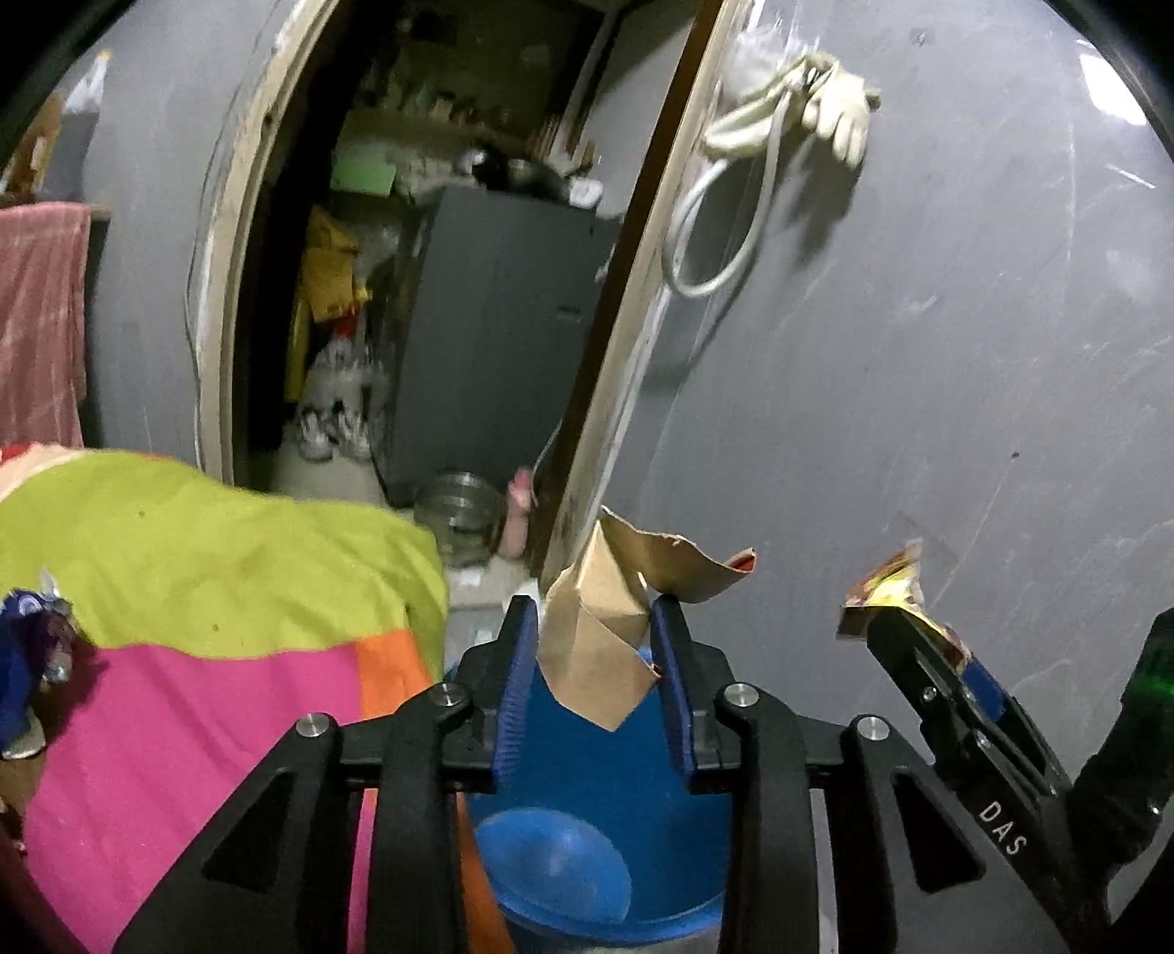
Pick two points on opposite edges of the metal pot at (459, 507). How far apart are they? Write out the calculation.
Physical size ≈ 21.5 cm
Edge pixels: (414, 506), (500, 531)
Size in pixels = √((500 − 414)² + (531 − 506)²) = 90 px
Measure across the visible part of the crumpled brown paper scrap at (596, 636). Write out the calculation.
Physical size ≈ 5.3 cm
Edge pixels: (551, 692), (679, 536)
Size in pixels = √((679 − 551)² + (692 − 536)²) = 202 px
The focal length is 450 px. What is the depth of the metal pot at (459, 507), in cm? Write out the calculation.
Distance from the camera = focal length × physical size ÷ size in pixels = 450 × 21.5 ÷ 90 = 107.5 cm
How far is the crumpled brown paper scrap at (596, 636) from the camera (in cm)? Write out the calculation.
Distance from the camera = focal length × physical size ÷ size in pixels = 450 × 5.3 ÷ 202 = 11.8 cm
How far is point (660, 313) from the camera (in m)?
0.75
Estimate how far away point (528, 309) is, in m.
1.02
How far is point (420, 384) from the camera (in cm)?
98.6
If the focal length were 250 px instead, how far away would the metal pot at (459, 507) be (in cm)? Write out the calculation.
Distance from the camera = focal length × physical size ÷ size in pixels = 250 × 21.5 ÷ 90 = 59.7 cm
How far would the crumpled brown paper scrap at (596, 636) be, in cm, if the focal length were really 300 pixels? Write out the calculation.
Distance from the camera = focal length × physical size ÷ size in pixels = 300 × 5.3 ÷ 202 = 7.9 cm
